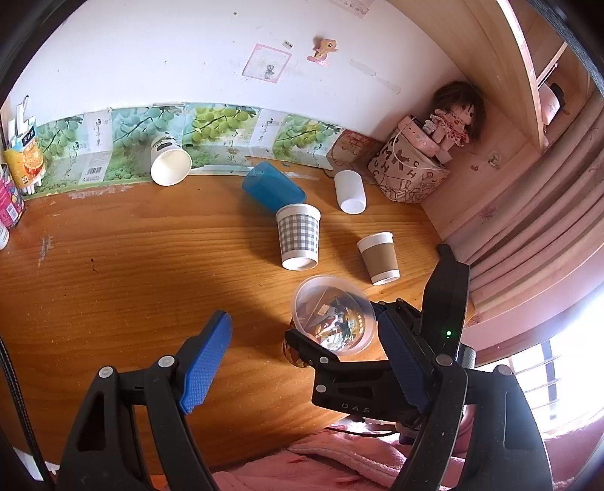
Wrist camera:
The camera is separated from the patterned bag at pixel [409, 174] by 0.54 m.
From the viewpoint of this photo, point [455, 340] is 0.10 m away.
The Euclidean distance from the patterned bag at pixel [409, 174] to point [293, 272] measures 0.42 m.
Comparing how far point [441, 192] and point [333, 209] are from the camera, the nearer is point [333, 209].
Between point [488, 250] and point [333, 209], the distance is 0.50 m.
